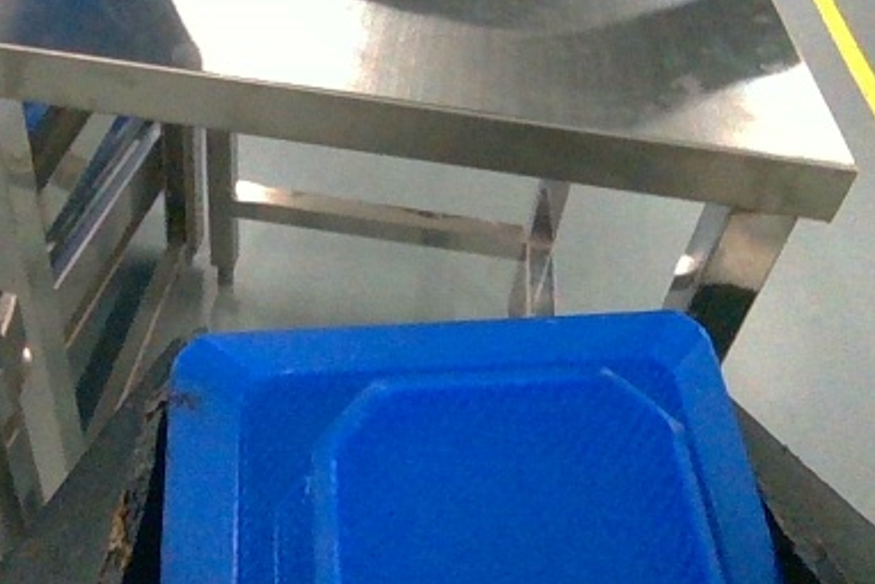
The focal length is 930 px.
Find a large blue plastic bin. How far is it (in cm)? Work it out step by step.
Position in the image: (445, 511)
Endpoints: (166, 506), (759, 506)
Size in pixels = 759 − 166 = 593 px
True size ≈ 4.5 cm
Distance from the camera = focal length × true size ÷ size in pixels = 930 × 4.5 ÷ 593 = 7.1 cm
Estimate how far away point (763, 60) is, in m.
0.588
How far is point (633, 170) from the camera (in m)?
0.520
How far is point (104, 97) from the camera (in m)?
0.536
